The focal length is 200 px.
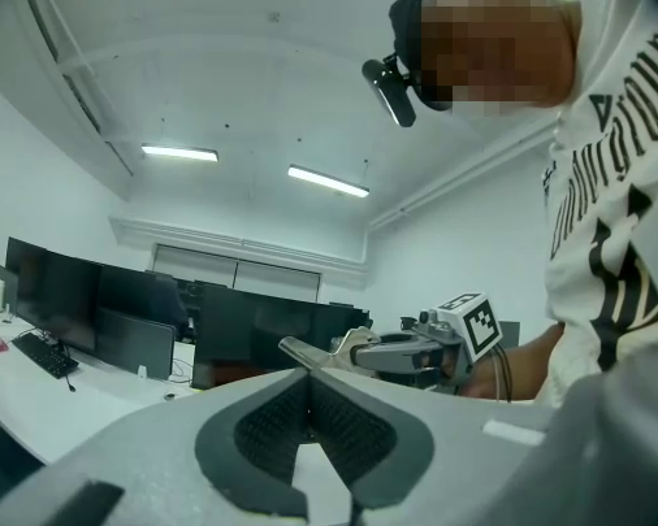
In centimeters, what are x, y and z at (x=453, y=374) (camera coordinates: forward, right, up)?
(19.9, 15.3, -13.1)

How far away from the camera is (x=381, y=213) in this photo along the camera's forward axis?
3975 mm

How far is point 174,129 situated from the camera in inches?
88.94

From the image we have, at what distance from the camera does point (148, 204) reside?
3.05m

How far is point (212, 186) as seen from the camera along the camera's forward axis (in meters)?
3.54

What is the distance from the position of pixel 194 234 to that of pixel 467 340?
3.92 meters

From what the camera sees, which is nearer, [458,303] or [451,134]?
[458,303]

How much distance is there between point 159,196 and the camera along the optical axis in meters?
3.15

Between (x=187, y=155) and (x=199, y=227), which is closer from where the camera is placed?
(x=187, y=155)

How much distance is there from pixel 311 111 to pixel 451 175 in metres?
1.92

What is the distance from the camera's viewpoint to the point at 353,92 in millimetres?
1882

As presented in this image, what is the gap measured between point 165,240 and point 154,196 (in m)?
1.03

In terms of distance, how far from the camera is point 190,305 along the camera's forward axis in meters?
2.56

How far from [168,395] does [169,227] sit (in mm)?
3491

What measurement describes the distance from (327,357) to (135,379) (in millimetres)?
940

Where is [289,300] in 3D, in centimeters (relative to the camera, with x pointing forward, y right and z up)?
(66.9, -13.8, -13.3)

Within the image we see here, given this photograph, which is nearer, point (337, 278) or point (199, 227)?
point (199, 227)

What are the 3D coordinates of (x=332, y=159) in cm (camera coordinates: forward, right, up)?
(299.2, 7.6, 167.8)

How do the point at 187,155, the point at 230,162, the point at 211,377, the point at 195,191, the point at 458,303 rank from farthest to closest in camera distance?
the point at 195,191
the point at 230,162
the point at 187,155
the point at 211,377
the point at 458,303

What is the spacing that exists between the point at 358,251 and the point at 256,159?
9.028 ft

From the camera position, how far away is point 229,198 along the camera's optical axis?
3.63 meters

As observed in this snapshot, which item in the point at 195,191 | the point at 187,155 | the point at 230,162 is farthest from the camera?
the point at 195,191

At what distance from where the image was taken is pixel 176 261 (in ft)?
10.95
